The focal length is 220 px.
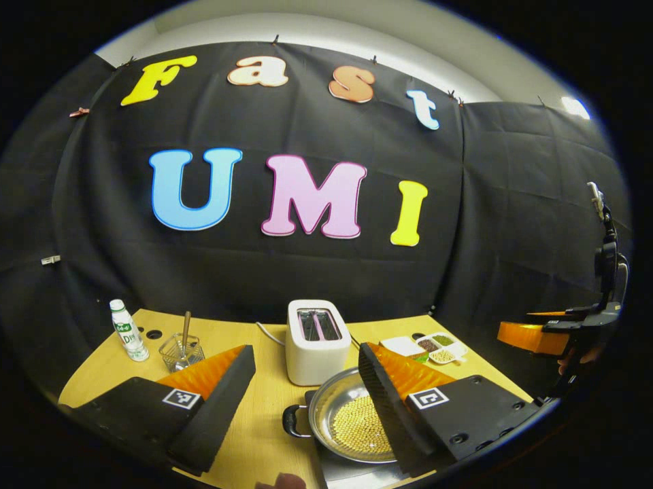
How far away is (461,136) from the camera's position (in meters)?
0.879

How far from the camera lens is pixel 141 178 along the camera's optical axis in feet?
1.735

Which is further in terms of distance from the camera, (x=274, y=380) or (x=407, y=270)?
(x=407, y=270)

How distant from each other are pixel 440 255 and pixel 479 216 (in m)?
0.302

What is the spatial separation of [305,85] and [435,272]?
1.100 m

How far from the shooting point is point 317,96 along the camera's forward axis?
65.6 centimetres

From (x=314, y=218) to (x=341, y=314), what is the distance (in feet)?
1.543

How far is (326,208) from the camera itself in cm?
77.2

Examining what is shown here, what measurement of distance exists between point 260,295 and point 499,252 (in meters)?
1.055

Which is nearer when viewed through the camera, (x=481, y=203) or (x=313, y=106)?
(x=313, y=106)

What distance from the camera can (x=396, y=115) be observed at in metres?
0.759

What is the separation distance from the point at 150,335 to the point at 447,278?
129.4cm

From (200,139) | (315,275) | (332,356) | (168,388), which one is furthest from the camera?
(315,275)

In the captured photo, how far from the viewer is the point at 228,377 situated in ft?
0.289

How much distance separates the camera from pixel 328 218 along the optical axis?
782mm

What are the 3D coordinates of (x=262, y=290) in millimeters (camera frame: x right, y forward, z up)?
(-234, 776, -193)

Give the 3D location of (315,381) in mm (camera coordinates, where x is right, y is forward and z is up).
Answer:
(-17, 394, -339)

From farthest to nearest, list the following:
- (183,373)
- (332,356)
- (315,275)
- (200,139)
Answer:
1. (315,275)
2. (200,139)
3. (332,356)
4. (183,373)

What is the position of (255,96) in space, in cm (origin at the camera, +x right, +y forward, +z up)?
(-24.3, 59.1, 61.7)

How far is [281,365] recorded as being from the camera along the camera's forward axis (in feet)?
1.610

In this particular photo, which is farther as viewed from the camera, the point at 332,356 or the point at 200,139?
the point at 200,139

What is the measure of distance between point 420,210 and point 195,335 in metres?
1.004

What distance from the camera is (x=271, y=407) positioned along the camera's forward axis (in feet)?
1.078
